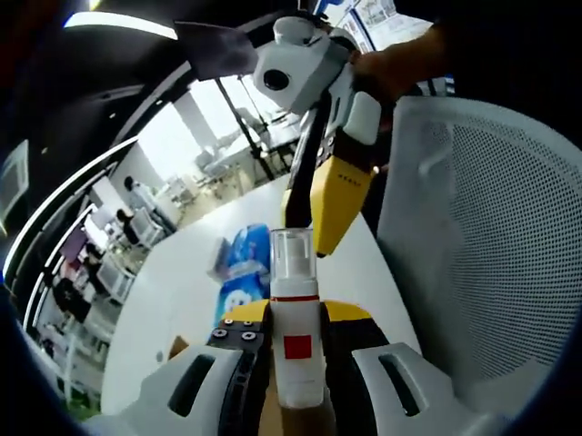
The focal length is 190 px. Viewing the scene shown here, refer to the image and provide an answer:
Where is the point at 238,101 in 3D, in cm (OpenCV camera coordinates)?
(-127.4, -250.6, 352.0)

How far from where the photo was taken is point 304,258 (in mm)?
106

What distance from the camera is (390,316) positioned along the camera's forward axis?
0.23 meters

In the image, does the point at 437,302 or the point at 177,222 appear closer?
the point at 437,302

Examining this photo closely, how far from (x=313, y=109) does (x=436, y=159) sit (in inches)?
6.06

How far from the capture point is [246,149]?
2017 millimetres

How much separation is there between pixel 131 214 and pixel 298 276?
3.37 metres

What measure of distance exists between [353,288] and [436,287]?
142mm

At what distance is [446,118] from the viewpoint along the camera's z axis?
0.14 m

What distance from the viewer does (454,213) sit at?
0.17 m

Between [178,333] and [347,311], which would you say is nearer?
[347,311]

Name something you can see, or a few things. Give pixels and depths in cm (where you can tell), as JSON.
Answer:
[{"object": "white pump bottle", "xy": [296, 350], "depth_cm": 8.7}, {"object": "white mesh chair", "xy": [491, 236]}]

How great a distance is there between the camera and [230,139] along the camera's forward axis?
419.0 cm

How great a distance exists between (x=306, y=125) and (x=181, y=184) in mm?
4863

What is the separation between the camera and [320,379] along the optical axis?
8.1 cm

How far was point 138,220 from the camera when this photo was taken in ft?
7.41

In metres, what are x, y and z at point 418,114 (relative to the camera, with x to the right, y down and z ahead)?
(0.153, -0.128, 0.182)

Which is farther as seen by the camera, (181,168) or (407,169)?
(181,168)
